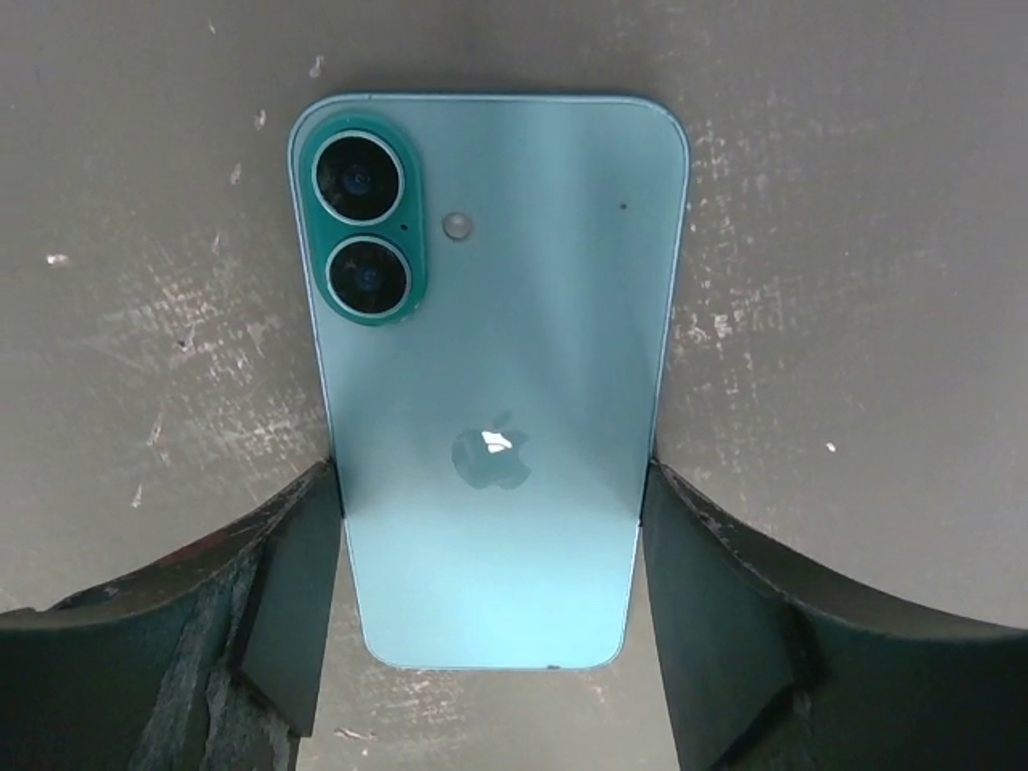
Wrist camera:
> Looking at the phone at (490,236), how wide is it? (in cm) Round it.
Best guess: 7cm.
> I'd like the distance from the camera to the phone at (490,236). (in cm) Round it.
The depth is 12cm.
